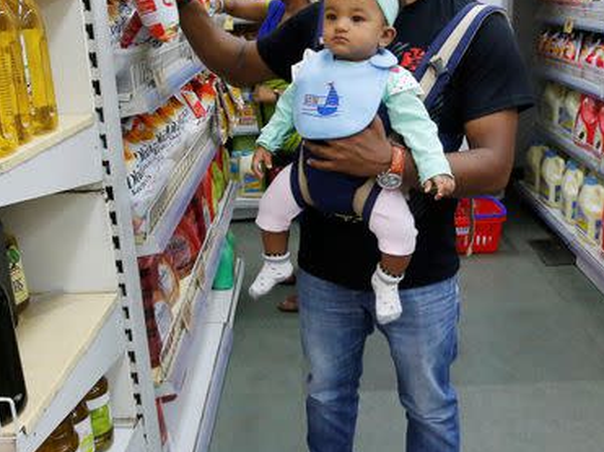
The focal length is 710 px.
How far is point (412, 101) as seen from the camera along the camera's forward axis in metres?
1.50

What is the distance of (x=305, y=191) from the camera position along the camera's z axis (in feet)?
5.56

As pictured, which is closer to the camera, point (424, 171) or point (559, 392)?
point (424, 171)

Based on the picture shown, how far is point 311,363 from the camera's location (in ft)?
6.30

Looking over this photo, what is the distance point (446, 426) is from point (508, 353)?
4.71 ft

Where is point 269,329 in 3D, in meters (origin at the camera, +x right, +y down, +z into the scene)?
(-0.16, 0.49, 3.40)

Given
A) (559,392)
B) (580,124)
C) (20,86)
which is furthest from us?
(580,124)

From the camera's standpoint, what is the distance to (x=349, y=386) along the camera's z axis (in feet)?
6.39

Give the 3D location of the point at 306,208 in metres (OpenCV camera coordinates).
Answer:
(0.01, -0.04, 1.80)

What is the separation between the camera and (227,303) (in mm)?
3274

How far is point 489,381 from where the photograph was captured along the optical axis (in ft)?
9.75

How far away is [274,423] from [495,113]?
1605 millimetres

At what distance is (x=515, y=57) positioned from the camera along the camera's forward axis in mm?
1554

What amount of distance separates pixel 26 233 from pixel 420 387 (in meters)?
1.02

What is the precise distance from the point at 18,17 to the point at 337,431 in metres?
1.35

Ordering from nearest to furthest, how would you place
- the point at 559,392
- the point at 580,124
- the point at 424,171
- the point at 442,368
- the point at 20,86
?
1. the point at 20,86
2. the point at 424,171
3. the point at 442,368
4. the point at 559,392
5. the point at 580,124

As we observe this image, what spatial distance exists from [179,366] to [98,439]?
0.57 meters

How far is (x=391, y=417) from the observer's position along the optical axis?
8.94 feet

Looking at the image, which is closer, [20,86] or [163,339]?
[20,86]

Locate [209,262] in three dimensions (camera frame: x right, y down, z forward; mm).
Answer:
(-377, 146, 2823)

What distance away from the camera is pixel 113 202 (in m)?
1.58

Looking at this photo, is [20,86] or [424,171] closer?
[20,86]

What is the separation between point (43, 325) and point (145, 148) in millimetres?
689
